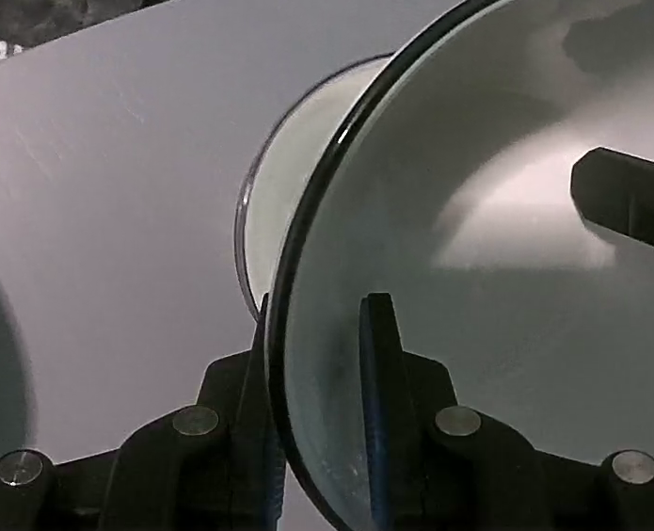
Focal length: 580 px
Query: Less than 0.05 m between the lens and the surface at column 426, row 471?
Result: No.
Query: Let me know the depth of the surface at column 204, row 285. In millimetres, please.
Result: Around 218 mm.
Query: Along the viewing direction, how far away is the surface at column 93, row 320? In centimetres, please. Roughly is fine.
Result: Around 21 cm.
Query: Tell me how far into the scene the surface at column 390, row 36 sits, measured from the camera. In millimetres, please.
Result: Around 230 mm.
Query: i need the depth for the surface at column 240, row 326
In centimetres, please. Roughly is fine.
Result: Around 22 cm.
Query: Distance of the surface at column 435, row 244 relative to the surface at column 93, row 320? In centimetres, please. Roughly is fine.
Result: Around 14 cm.
